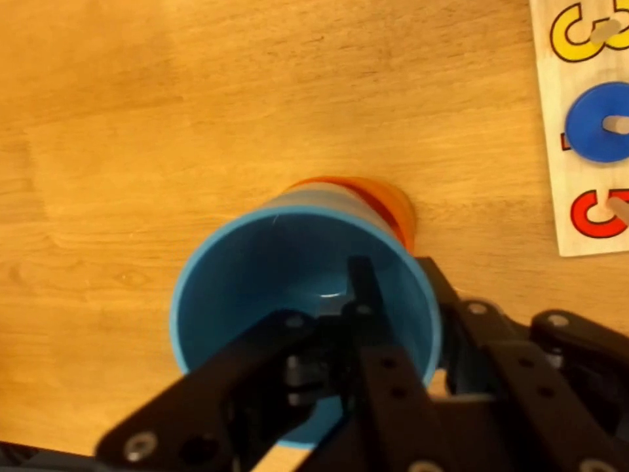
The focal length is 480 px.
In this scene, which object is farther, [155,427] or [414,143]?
[414,143]

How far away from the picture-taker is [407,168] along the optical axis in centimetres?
29.3

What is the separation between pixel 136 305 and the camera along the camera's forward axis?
1.303ft

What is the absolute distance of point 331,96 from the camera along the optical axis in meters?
0.30

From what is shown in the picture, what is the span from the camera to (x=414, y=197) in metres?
0.30

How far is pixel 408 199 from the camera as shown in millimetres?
297

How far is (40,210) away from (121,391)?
6.82 inches

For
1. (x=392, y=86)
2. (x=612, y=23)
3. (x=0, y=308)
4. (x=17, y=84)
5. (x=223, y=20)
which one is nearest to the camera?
(x=612, y=23)

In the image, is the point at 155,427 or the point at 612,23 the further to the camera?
the point at 612,23

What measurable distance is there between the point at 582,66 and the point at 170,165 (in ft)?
0.87

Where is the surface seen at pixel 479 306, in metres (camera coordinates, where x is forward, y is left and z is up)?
(0.130, -0.044, -0.019)

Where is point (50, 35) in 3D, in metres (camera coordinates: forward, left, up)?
(0.360, 0.198, 0.151)

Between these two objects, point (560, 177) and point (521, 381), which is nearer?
point (521, 381)

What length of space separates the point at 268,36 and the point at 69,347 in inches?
12.93

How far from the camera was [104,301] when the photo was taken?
40.9cm

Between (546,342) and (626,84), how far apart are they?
0.568 ft

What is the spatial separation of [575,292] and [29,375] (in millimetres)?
480

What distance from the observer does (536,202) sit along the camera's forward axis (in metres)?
0.27

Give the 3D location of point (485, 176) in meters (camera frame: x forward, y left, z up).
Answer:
(0.279, -0.099, 0.035)

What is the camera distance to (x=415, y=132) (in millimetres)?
287

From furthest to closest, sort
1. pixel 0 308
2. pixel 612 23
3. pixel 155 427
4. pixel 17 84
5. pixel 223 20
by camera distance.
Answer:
1. pixel 0 308
2. pixel 17 84
3. pixel 223 20
4. pixel 612 23
5. pixel 155 427

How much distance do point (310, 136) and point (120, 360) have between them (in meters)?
0.26

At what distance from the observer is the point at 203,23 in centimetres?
31.7
